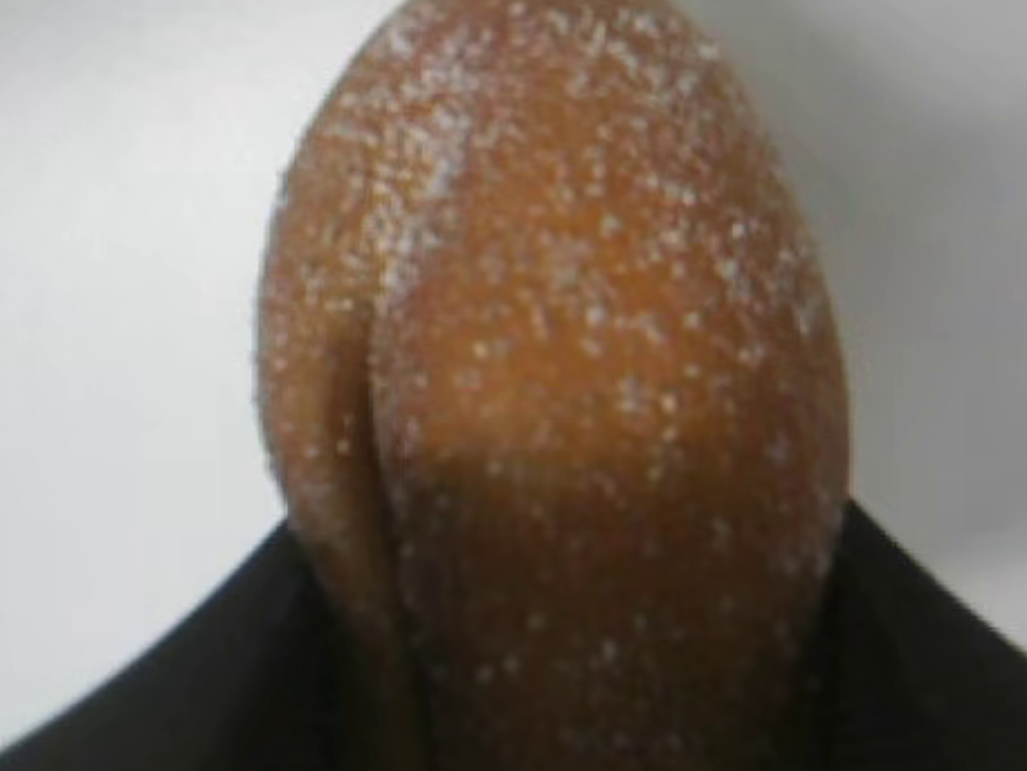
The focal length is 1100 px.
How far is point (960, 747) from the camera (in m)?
0.07
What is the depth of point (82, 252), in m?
0.17
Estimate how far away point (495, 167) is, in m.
0.08
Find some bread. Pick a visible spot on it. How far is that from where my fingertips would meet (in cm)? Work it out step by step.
Where the fingertips would meet: pixel (570, 540), depth ~ 12.1 cm
Bread: pixel (553, 419), depth ~ 8.0 cm
Forward = object depth - fingertip depth = 8.0 - 12.1 = -4.1 cm
Right of the fingertips ~ -0.1 cm
Down from the fingertips ~ -1.7 cm
Straight-line distance = sqrt(forward**2 + right**2 + down**2) = sqrt((-4.1)**2 + (-0.1)**2 + (-1.7)**2) = 4.4 cm
